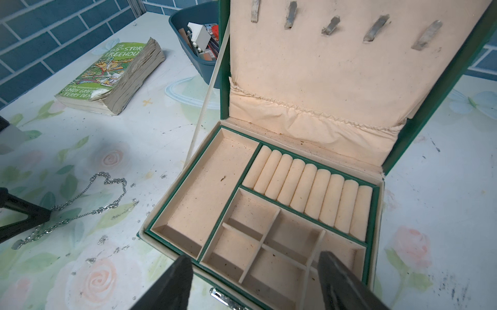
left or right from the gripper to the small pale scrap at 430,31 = right
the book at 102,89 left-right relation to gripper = left
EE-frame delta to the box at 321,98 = right: 8.5 centimeters; up: 5.6 centimeters; forward: 16.2 centimeters
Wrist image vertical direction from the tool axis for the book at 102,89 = up
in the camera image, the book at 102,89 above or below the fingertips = above
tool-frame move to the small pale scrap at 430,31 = right: 15.0 centimeters; up: 11.4 centimeters; forward: 11.6 centimeters
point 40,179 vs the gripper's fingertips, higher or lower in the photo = higher
